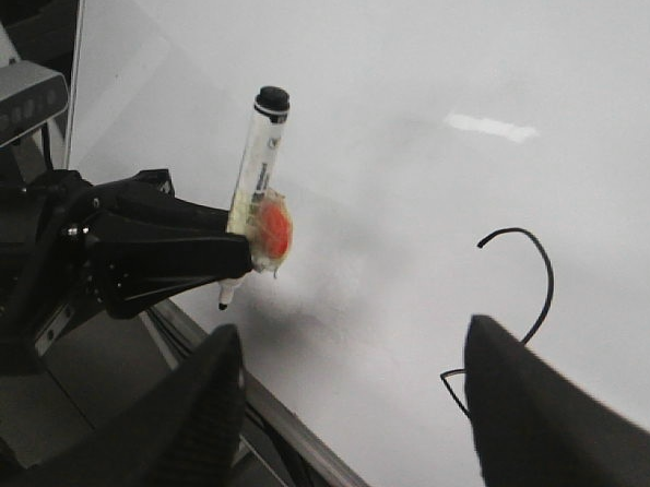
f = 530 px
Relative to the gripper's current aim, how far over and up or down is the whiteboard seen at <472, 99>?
66 millimeters right and 27 millimeters up

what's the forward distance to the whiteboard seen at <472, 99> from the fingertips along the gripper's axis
Around 193 millimeters

